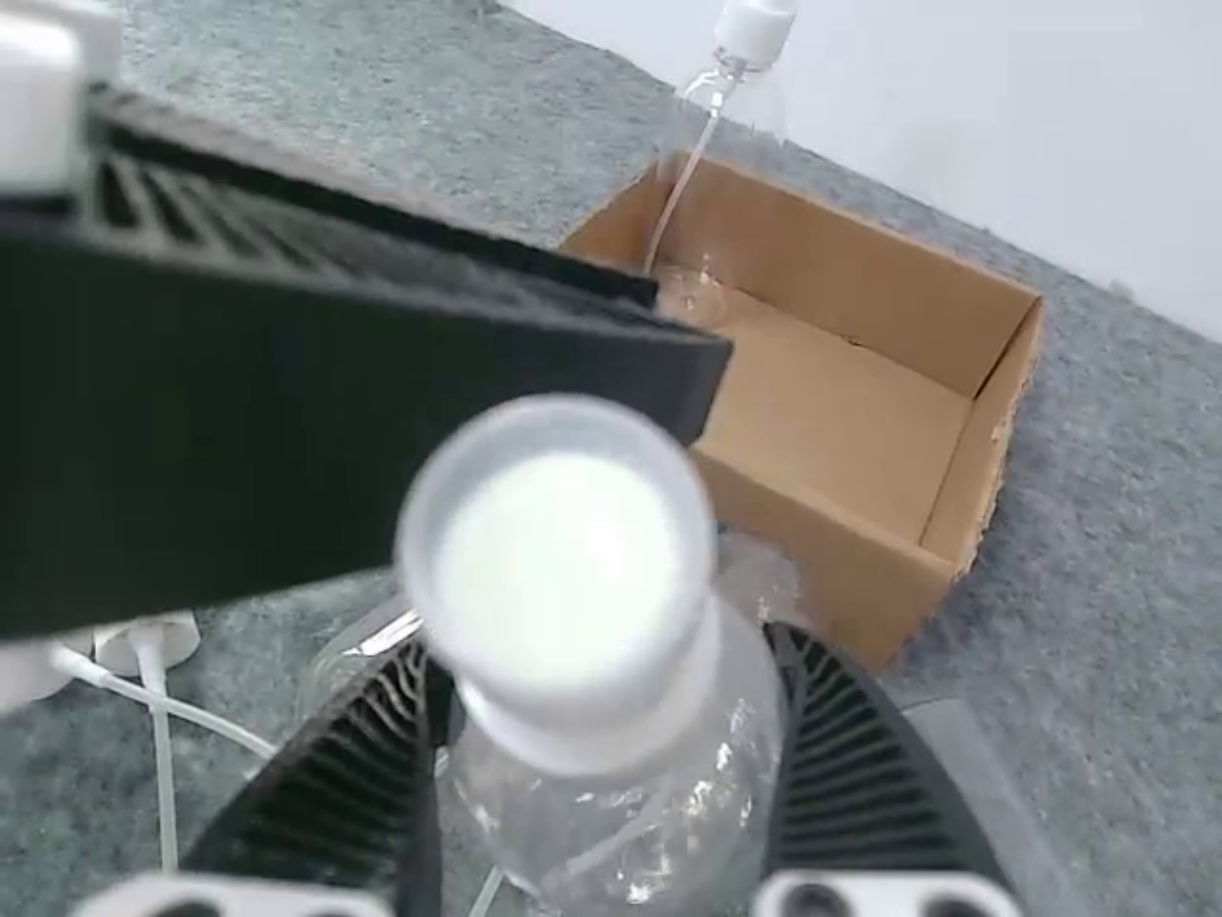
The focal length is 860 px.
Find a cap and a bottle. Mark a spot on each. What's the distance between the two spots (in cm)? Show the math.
Cap: pixel (753, 29), depth: about 30.0 cm
Bottle: pixel (728, 113), depth: about 31.7 cm
Offset in the image plane: about 2.2 cm
Depth offset = 31.7 - 30.0 = 1.7 cm
Total distance = sqrt(offset in the image plane^2 + depth offset^2) = sqrt(2.2^2 + 1.7^2) = 2.8 cm
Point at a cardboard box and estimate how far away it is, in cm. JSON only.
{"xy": [854, 440], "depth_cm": 35.3}
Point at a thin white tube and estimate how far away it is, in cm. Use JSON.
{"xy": [65, 660], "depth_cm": 22.3}
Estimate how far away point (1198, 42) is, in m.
0.381
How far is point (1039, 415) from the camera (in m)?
0.364
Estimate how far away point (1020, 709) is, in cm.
27.6
